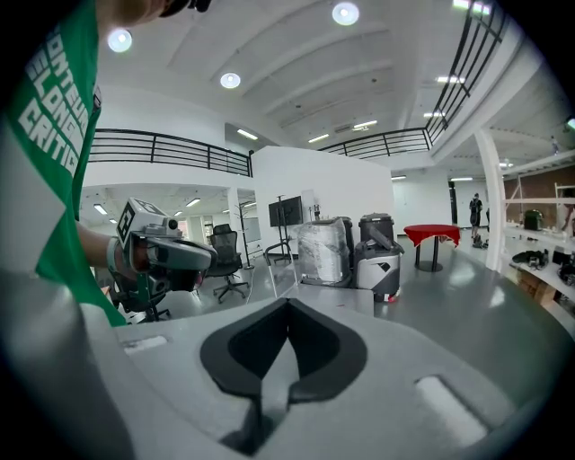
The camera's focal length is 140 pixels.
### How much distance separates the camera from the surface at [383, 139] in meters? No need to be exact. Just the number.
3.3

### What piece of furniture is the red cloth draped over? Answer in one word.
table

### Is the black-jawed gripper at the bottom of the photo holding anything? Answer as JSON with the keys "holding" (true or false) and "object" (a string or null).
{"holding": false, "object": null}

### In terms of distance to the camera, which is greater: the surface at [266, 124] or the spot at [338, 297]?
surface at [266, 124]

### What is the true 3D distance from the surface at [212, 216] to the spot at [338, 297] in meters? No need to be exact. Just the number.
8.8

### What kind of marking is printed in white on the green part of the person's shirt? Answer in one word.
text

